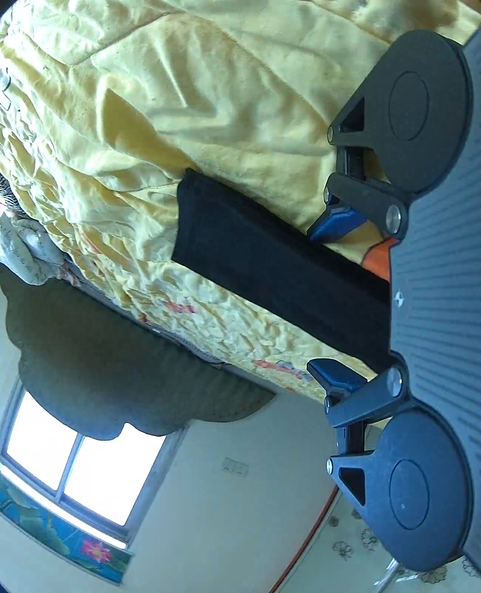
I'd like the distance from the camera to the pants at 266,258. 200 mm
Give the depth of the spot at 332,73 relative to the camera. 68 mm
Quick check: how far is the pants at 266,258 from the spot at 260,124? 107 mm
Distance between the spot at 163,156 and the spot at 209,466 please 1737 mm
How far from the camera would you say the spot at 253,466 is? 1521 mm
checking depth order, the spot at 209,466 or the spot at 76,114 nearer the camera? the spot at 76,114
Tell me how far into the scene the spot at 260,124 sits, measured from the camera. 105 mm
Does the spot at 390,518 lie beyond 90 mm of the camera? nope
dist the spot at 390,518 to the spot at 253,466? 1784 mm
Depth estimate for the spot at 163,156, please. 143 mm
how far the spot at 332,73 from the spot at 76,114 144 mm
